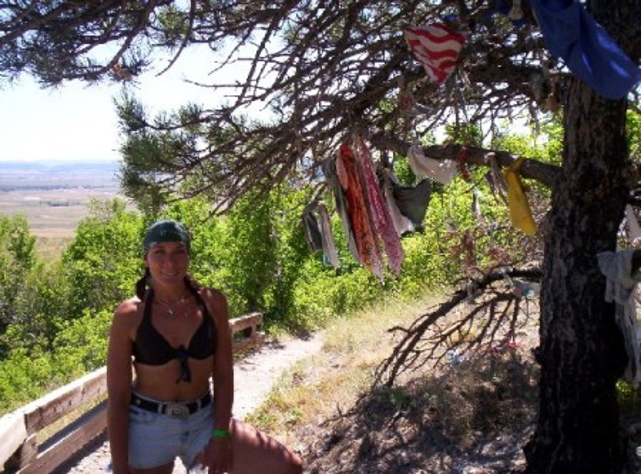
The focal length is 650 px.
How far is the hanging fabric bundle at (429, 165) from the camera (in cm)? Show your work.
Edge pixels: (406, 154), (455, 175)
Physical size ≈ 34.6 cm
Size in pixels = √((455 − 406)² + (175 − 154)²) = 53 px
Distance = focal length × physical size / size in pixels = 650 × 34.6 / 53 = 424.3 cm
